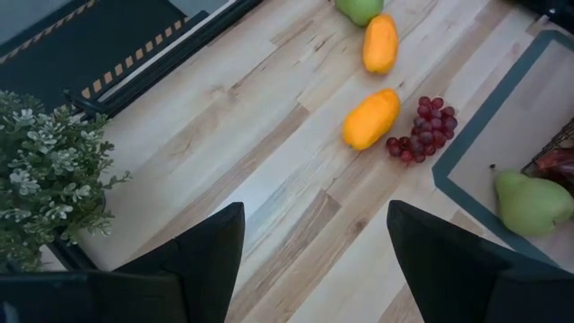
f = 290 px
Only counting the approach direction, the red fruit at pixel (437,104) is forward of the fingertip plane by 14.0 inches.
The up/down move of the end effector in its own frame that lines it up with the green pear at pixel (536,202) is 4.5 inches down.
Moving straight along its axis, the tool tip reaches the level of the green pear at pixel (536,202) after 9.1 inches.
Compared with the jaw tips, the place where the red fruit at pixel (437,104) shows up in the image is higher.
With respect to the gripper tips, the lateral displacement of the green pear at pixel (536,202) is 11.9 inches right.
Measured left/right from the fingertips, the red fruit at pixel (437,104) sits 8.5 inches right.
